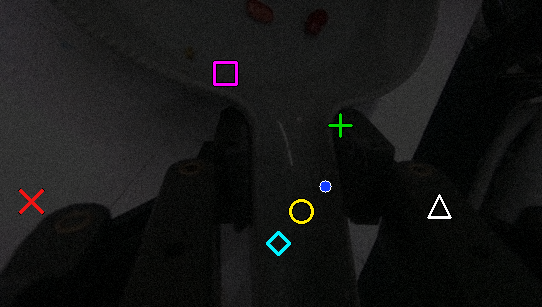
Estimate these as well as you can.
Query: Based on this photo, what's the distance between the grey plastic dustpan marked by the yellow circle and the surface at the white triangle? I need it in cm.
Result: 3.7
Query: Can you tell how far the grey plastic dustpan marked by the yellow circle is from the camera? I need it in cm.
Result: 8.5
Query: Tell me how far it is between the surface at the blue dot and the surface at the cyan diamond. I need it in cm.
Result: 2.3
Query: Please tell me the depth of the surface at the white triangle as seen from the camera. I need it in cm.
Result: 6.3
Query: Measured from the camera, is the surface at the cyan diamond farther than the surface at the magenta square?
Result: nope
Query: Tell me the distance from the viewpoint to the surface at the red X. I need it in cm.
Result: 9.2
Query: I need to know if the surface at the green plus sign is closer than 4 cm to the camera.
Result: nope
